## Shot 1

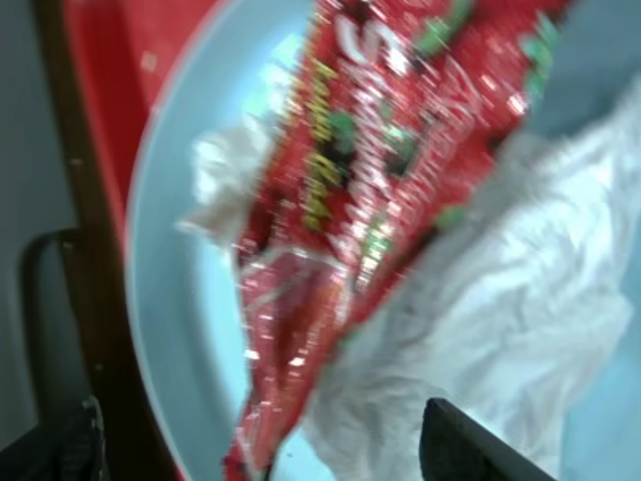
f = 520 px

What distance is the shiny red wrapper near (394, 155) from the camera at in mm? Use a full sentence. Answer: The photo places the shiny red wrapper near (394, 155) at a depth of 110 mm.
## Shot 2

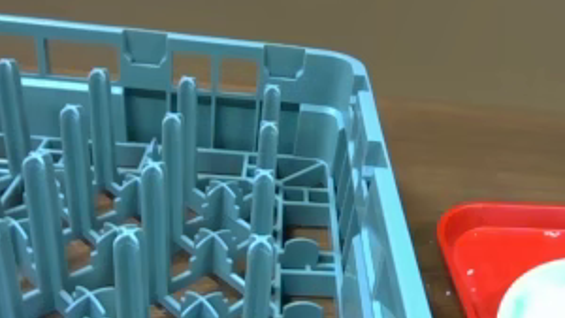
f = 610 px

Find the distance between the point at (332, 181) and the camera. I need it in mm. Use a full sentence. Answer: In this image, the depth of the point at (332, 181) is roughly 439 mm.
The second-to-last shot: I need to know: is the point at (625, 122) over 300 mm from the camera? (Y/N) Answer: N
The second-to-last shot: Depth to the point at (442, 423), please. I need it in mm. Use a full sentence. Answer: The camera is separated from the point at (442, 423) by 88 mm.
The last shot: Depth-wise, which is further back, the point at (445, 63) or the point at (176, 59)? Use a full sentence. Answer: Given the point at (445, 63) and the point at (176, 59), the farther one from the lens is the point at (445, 63).
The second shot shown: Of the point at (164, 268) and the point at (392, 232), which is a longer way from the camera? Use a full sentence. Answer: Of the point at (164, 268) and the point at (392, 232), the one sitting further away is the point at (164, 268).
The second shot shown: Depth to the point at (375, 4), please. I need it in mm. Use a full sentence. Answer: The point at (375, 4) appears at a camera distance of 577 mm.
